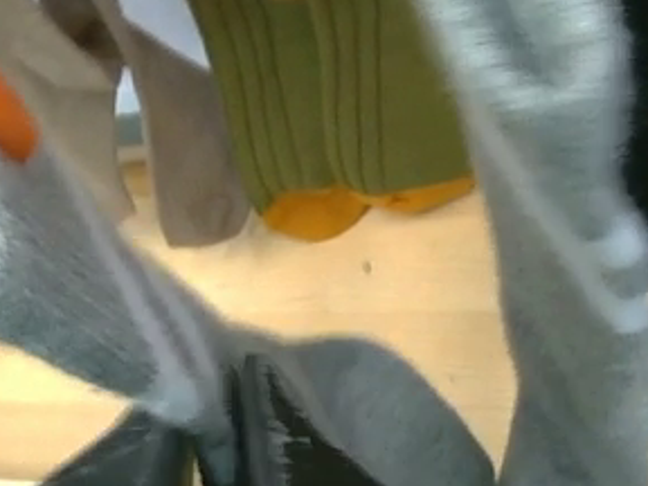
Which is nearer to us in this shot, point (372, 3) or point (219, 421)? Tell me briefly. Comparing how far point (372, 3) and point (219, 421) are from the camera, the nearer is point (219, 421).
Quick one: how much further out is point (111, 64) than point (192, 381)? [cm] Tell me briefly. From the viewpoint, point (111, 64) is farther than point (192, 381) by approximately 32.9 centimeters.
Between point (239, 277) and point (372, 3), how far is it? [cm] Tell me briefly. The segment joining point (372, 3) and point (239, 277) has a length of 20.6 centimeters.
